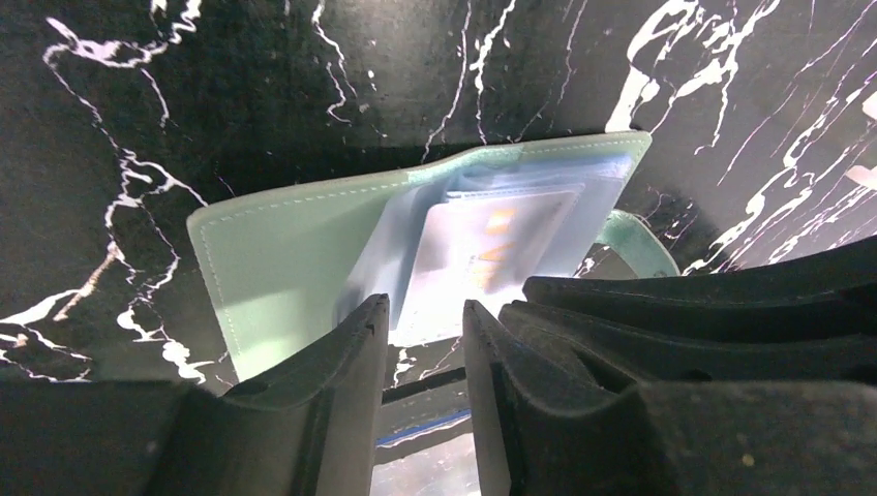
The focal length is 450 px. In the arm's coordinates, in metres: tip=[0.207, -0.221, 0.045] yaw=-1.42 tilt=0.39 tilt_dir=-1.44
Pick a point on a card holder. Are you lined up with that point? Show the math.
Card holder: pixel (281, 240)
Where the gripper would land: (404, 264)
Offset right in the image ≈ -0.037 m
Offset up in the image ≈ 0.023 m
Image right, in the arm's axes = (cos(yaw), sin(yaw)) = (cos(-1.42), sin(-1.42)) = (0.150, -0.989)
Image up, in the arm's axes = (-sin(yaw), cos(yaw)) = (0.989, 0.150)
Move = offset right · image right + offset up · image up = -0.037 · (0.150, -0.989) + 0.023 · (0.989, 0.150) = (0.017, 0.040) m
Target = tip + move = (0.207, -0.221) + (0.017, 0.040) = (0.224, -0.181) m
Distance to move = √(0.017² + 0.040²) = 0.043 m
Lined up (within 0.02 m)? 0.043 ≥ 0.02, so no
